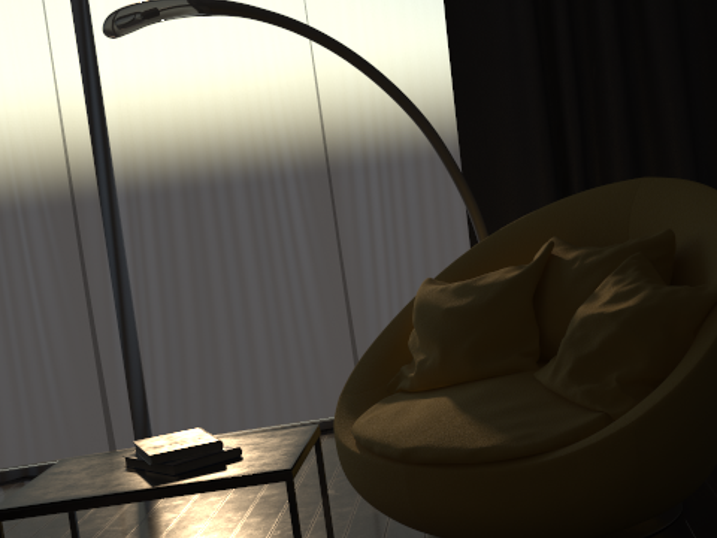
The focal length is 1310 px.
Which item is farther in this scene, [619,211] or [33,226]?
[33,226]

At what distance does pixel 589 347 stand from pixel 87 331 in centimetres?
299

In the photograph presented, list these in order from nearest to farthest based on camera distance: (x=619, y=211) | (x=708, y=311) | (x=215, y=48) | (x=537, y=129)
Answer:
(x=708, y=311) → (x=619, y=211) → (x=537, y=129) → (x=215, y=48)

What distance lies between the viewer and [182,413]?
19.8 feet

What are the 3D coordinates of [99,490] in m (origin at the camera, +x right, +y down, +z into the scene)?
(-0.52, 0.45, 2.82)

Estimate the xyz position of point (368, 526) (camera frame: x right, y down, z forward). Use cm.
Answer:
(4, 83, 435)

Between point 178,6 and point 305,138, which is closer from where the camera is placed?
point 178,6

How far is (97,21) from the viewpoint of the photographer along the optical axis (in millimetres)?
5878

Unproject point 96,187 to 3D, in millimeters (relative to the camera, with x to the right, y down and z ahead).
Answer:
(-1126, -361, 6022)

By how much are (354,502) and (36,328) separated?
2.01 m

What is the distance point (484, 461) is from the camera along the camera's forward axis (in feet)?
11.5

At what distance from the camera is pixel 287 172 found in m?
5.95

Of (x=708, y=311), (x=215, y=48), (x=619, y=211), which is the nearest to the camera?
(x=708, y=311)

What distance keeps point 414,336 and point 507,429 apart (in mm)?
870

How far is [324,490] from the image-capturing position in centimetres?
318

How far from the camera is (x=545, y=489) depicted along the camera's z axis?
11.1ft

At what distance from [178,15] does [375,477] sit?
163 cm

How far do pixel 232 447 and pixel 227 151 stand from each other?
3141mm

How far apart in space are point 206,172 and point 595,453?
3097mm

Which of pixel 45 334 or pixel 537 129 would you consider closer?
pixel 537 129

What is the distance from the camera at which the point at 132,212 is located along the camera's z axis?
237 inches

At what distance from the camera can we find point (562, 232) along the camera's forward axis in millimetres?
4461

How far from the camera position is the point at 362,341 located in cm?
605
